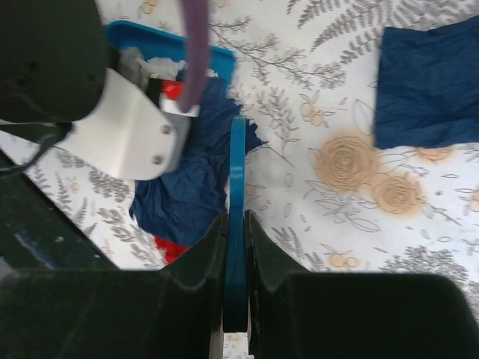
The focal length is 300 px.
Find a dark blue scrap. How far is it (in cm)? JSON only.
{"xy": [428, 81], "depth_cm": 17.6}
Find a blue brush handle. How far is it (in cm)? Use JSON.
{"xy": [235, 295], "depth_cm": 9.4}
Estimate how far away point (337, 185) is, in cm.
21.8
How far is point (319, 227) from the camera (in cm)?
22.9
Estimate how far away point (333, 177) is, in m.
0.22
